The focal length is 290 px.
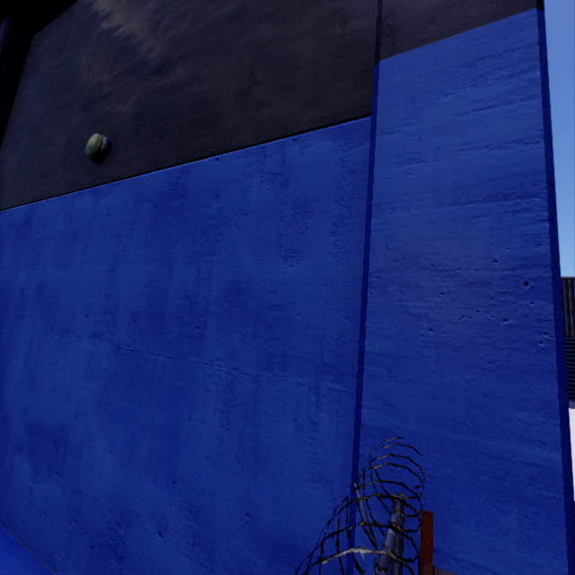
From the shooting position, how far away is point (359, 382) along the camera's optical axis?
1.78 m

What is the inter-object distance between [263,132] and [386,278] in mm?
2339

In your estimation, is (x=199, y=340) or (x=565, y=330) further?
(x=565, y=330)

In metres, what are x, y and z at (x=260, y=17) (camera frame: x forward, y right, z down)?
(3.59, -0.34, -3.37)

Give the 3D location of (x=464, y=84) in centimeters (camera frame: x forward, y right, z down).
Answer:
(182, 111, -128)

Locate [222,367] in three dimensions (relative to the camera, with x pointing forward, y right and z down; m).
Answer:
(2.84, -0.64, 0.78)

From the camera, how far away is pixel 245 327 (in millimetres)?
2801

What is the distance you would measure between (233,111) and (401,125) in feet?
7.65

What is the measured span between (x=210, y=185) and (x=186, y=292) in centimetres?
130

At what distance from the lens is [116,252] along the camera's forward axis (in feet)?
13.1

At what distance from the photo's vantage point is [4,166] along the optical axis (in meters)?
6.62

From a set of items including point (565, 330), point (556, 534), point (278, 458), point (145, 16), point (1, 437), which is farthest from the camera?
point (565, 330)

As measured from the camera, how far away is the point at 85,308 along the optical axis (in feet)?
13.4

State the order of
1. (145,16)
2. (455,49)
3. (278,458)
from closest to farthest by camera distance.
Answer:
1. (455,49)
2. (278,458)
3. (145,16)

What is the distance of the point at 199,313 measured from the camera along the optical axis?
3107 millimetres

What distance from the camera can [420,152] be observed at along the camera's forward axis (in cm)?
186

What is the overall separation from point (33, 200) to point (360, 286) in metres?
6.59

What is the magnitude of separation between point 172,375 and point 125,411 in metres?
0.83

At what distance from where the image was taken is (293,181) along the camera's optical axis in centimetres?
288

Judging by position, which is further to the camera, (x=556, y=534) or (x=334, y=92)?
(x=334, y=92)

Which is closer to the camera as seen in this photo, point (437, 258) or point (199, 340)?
point (437, 258)

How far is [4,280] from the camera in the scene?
547 cm

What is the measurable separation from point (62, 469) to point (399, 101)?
5351 millimetres
